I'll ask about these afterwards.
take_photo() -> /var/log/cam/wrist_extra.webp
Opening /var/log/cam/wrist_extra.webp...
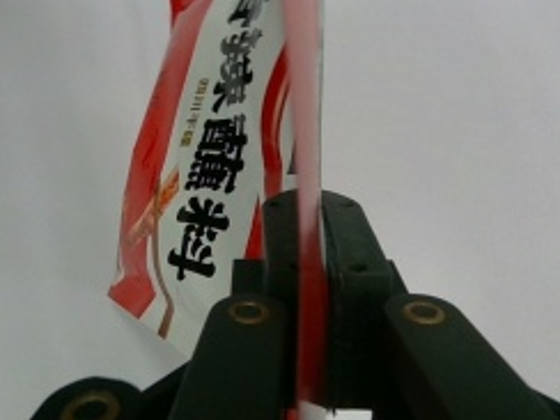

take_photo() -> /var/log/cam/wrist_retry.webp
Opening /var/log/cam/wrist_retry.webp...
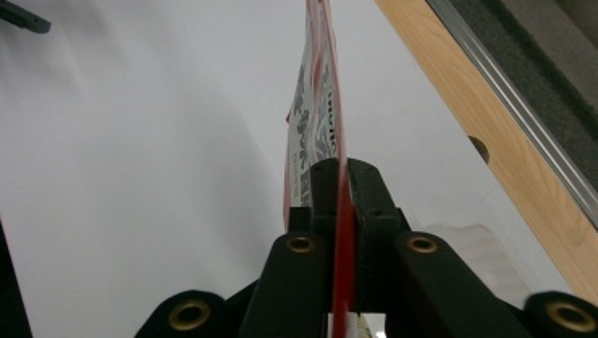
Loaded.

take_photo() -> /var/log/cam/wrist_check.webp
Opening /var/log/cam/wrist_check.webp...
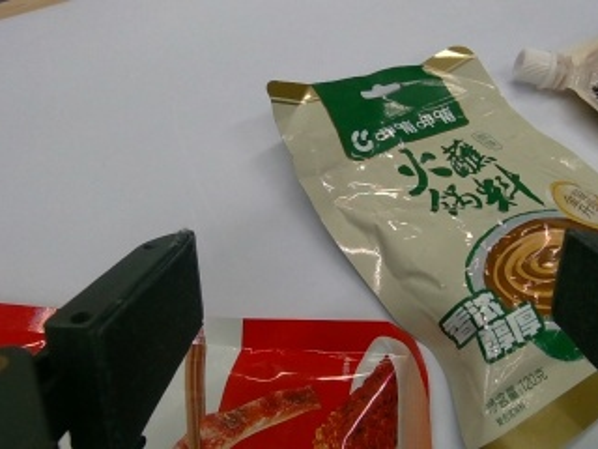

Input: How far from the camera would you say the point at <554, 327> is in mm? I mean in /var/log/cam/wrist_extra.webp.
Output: 244 millimetres
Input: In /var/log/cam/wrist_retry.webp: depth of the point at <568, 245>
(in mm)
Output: 404 millimetres
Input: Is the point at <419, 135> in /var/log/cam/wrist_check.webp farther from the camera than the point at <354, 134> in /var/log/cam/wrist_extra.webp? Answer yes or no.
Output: no
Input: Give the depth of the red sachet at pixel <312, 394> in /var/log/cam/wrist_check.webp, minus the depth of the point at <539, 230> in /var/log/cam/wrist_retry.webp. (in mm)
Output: -285 millimetres
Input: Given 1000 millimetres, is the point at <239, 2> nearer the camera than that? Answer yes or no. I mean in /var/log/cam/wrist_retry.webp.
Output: yes
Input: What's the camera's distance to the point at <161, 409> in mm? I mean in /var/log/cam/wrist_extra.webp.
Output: 63 millimetres
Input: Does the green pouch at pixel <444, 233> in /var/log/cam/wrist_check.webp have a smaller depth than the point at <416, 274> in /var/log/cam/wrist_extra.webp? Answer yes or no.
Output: yes
